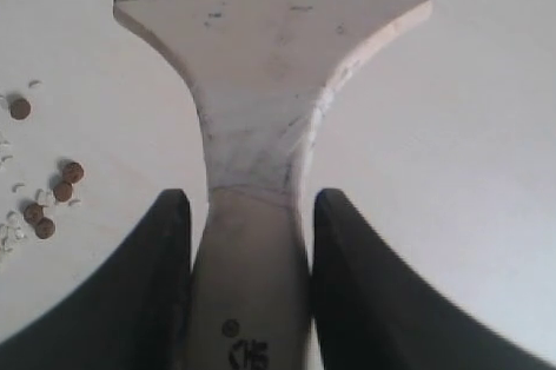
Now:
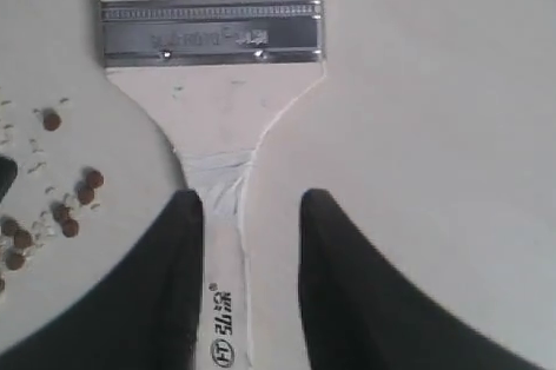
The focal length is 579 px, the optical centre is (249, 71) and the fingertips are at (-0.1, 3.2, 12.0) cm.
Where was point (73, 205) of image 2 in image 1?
[47, 203]
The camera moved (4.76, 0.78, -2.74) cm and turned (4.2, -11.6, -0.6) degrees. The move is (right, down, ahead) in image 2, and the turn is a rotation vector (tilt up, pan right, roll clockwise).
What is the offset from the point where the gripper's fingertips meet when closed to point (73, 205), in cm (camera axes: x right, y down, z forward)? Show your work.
Match in image 1: (47, 203)
Lens distortion: small
With the camera's turn undone = (47, 203) rotated by (-4.2, 11.6, 0.6) degrees = (167, 240)
Parallax in x = 167 - 73 = 94 px
Pixels from centre = 167 - 249 = -82 px
Depth = (focal length × move right - pixels from centre × move ahead) / parallax = (579 × 4.76 - (-82) × (-2.74)) / 94 = (2756.04 - 224.68) / 94 = 2531.36 / 94 = 26.9 cm
Right of the camera = (x - centre x) × depth / focal length = (73 - 249) × 26.9 / 579 = -8.2 cm
Down from the camera = (y - centre y) × depth / focal length = (205 - 71) × 26.9 / 579 = 6.2 cm
From the fingertips = (right, down, depth) - fingertips = (-8.2, 6.2, 26.9) - (-0.1, 3.2, 12.0) = (-8.1, 3.0, 14.9) cm
Would closing now pinch that exact spot? no
